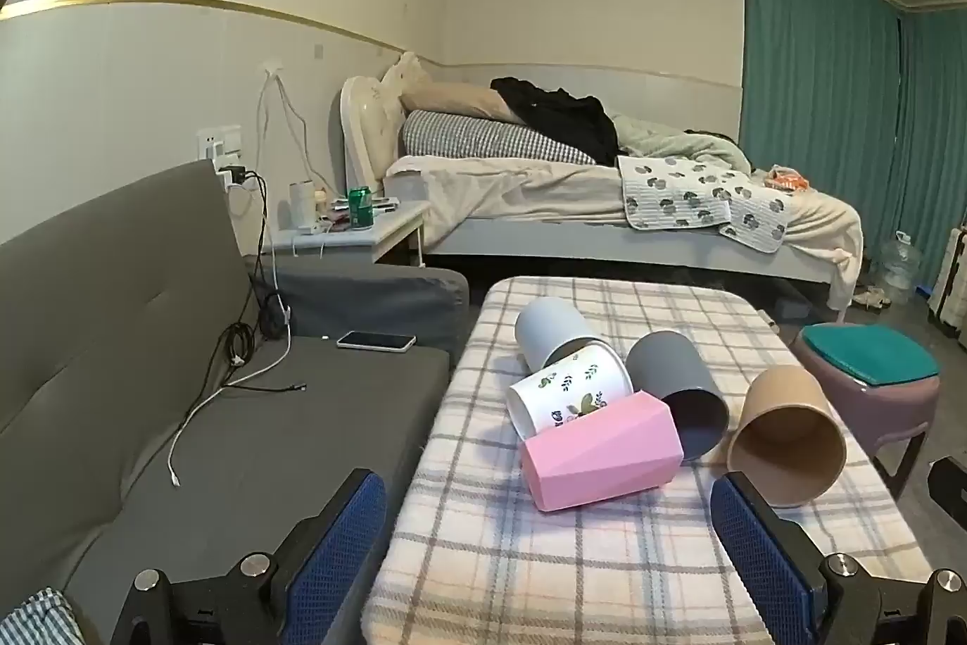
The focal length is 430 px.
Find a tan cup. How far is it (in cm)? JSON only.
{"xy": [789, 444], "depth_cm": 32.0}
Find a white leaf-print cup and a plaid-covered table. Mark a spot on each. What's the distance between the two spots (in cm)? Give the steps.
White leaf-print cup: at (571, 391), depth ≈ 30.8 cm
Plaid-covered table: at (599, 585), depth ≈ 22.7 cm
Difference across the image ≈ 10.9 cm
Depth difference = 30.8 - 22.7 = 8.1 cm
Straight-line distance = sqrt(difference across the image^2 + depth difference^2) = sqrt(10.9^2 + 8.1^2) = 13.6 cm
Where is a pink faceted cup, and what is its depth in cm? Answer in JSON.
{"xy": [602, 451], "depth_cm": 25.6}
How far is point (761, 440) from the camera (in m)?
0.331
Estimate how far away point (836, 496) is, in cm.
27.7
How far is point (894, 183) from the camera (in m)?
2.552
